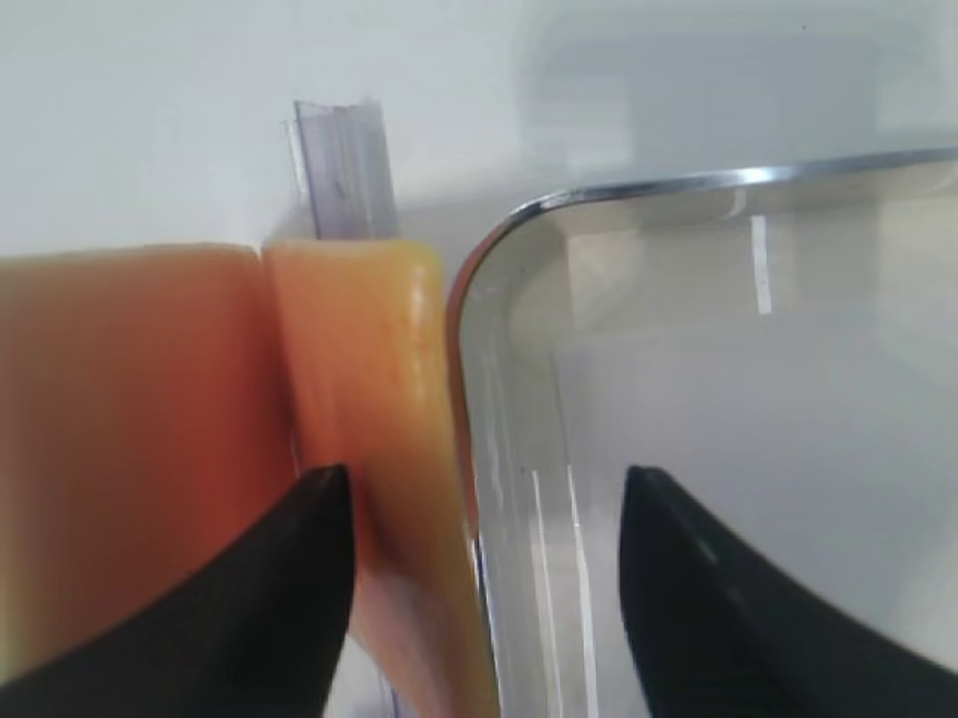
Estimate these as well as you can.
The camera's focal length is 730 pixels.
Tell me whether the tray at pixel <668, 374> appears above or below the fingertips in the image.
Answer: above
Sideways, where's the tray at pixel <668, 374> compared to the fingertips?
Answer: 4.4 centimeters right
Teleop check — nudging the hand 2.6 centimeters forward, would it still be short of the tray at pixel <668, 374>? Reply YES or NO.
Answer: YES
